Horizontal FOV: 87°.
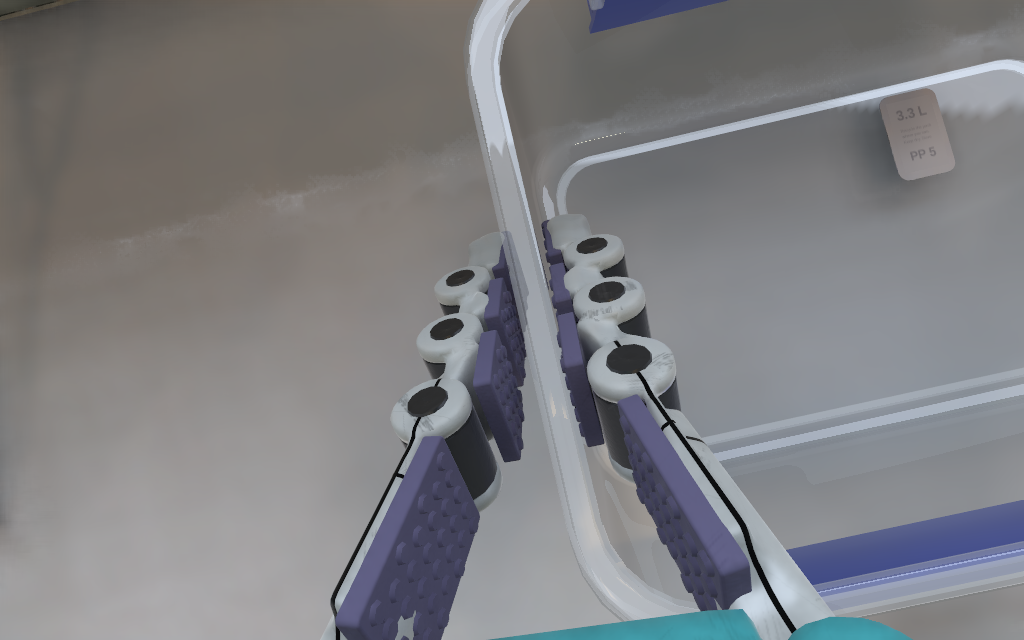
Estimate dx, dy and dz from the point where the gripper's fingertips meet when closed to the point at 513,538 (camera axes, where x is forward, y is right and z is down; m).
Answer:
(0.086, -0.006, 0.105)

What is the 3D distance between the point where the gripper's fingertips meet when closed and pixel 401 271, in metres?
0.11

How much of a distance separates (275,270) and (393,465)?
0.10 m

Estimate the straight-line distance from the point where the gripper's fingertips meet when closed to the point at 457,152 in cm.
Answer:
12.4

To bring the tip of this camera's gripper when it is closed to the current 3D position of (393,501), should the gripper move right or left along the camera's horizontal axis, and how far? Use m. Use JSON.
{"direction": "left", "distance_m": 0.024}

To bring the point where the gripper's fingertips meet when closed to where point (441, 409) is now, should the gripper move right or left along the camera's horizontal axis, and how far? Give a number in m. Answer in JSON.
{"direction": "left", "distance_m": 0.019}

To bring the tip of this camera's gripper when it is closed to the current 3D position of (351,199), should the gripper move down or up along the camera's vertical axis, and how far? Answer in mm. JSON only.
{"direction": "up", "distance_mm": 47}

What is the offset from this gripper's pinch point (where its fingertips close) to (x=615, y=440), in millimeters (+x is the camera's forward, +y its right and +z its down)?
(-55, 12, 31)

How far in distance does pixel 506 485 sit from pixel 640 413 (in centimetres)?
16.8

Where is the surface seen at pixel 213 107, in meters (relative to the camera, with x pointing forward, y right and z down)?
(0.256, -0.143, -0.102)

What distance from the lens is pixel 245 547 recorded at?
242 mm

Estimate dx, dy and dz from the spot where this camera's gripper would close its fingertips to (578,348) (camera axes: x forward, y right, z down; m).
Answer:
(-0.049, 0.006, 0.015)

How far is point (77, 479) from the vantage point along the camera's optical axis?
248 millimetres

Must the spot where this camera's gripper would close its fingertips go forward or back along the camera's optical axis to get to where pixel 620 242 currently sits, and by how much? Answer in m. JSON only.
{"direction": "back", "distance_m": 0.018}

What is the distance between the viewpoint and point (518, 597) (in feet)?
0.77

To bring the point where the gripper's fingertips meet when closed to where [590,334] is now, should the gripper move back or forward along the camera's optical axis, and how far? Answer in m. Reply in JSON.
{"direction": "back", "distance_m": 0.046}

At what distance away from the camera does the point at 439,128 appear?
0.25 m

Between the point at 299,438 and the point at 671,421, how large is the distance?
20.8 cm

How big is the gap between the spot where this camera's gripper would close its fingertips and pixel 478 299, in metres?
0.03

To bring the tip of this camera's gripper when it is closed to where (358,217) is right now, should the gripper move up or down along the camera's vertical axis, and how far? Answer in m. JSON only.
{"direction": "up", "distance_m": 0.038}
